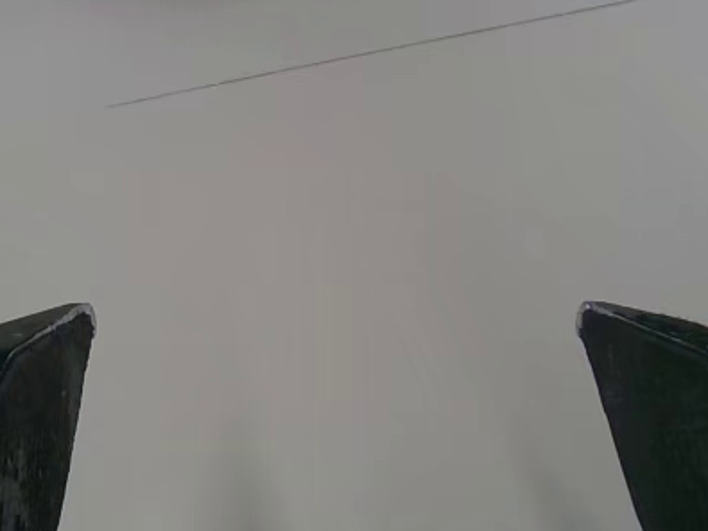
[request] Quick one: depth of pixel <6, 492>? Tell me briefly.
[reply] Maybe 0.065 meters.
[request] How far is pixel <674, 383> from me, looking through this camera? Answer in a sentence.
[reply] It's about 0.083 meters away.
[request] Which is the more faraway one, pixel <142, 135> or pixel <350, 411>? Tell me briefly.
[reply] Pixel <142, 135>, by depth.
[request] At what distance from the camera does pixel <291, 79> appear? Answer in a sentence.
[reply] It's about 0.304 meters away.
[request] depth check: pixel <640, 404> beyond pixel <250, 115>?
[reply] Nope.
